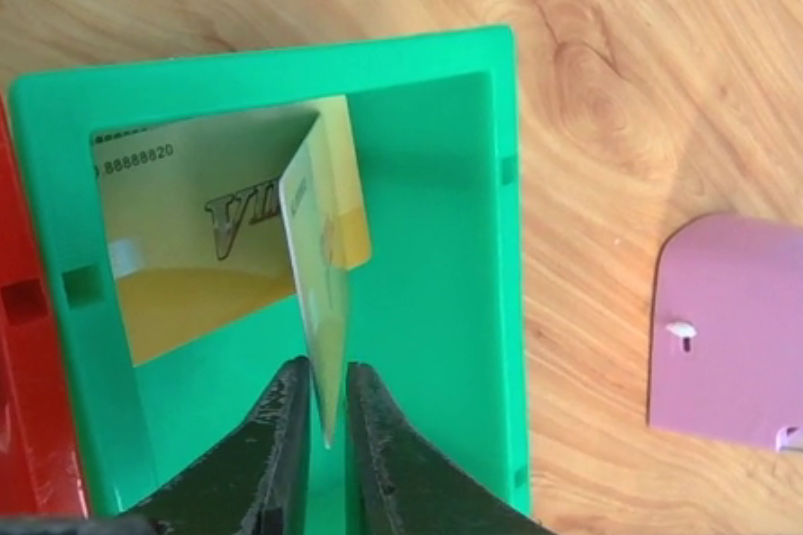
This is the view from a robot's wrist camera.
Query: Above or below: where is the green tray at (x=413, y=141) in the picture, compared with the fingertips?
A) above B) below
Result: A)
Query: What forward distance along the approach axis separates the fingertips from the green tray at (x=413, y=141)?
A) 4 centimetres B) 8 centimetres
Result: B)
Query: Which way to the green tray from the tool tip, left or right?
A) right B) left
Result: A)
